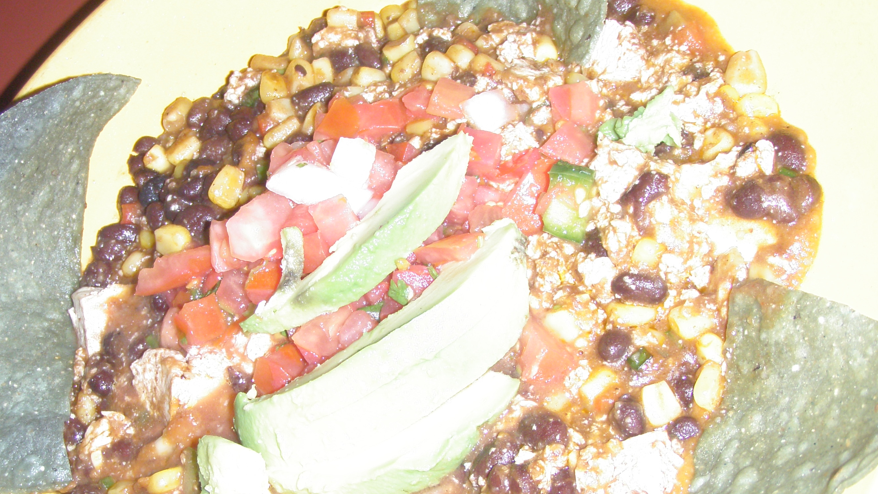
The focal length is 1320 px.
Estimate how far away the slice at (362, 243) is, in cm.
32.0
